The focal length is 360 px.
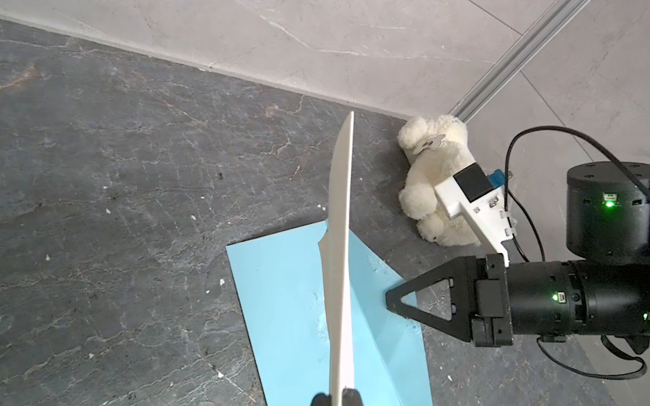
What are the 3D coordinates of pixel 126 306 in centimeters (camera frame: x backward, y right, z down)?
(-29.1, -15.8, 7.7)

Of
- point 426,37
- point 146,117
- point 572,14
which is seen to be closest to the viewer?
point 146,117

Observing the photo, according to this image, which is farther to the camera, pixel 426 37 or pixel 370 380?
pixel 426 37

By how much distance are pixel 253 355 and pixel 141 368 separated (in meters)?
0.089

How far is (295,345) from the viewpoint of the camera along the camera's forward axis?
0.344 m

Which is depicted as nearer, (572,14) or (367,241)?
(367,241)

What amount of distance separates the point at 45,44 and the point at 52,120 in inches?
3.93

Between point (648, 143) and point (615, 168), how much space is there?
0.490 meters

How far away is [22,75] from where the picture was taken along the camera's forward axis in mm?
357

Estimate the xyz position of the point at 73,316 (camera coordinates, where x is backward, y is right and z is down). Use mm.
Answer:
(-270, -184, 78)

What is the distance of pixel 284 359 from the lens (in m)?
0.332

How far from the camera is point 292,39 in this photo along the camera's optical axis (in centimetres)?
55.0

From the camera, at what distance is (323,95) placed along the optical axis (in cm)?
63.5

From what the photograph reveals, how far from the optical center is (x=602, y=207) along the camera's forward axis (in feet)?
0.822

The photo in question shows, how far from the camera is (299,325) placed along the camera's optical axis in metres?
0.359

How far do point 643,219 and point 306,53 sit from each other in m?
0.479

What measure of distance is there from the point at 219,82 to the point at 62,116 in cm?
19.7

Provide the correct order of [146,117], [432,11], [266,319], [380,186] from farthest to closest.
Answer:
[432,11] > [380,186] > [146,117] > [266,319]

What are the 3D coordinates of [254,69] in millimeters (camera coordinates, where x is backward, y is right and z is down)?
(-567, -108, -193)

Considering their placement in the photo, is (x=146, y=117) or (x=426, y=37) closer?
(x=146, y=117)

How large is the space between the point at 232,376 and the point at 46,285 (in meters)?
0.153

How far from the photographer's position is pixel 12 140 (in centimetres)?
31.8

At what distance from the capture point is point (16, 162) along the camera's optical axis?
1.015ft
